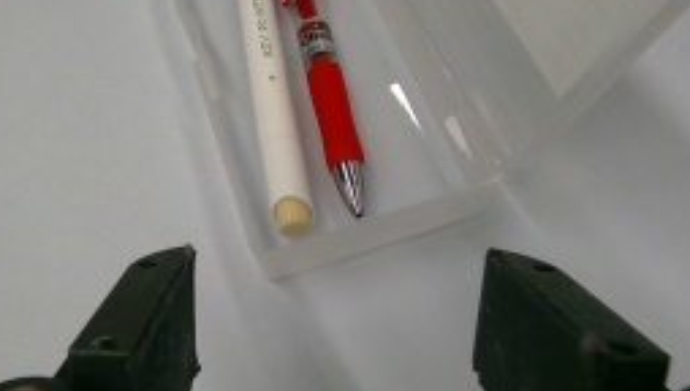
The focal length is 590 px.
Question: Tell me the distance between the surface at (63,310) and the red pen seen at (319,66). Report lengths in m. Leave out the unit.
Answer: 0.11

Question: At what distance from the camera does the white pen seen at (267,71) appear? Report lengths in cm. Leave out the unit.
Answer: 19

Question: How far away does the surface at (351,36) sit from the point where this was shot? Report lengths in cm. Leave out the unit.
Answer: 22

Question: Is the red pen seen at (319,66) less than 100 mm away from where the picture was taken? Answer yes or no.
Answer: no

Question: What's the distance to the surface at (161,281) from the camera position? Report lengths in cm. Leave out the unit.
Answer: 8

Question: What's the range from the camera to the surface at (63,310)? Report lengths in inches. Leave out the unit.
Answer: 7

